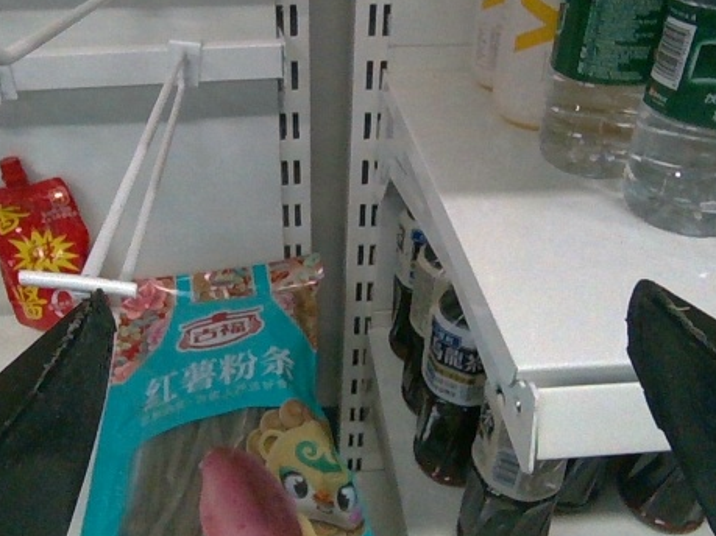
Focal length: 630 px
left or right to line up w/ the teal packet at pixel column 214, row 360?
Left.
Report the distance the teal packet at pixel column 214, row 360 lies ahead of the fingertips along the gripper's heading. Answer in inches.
11.6 in.
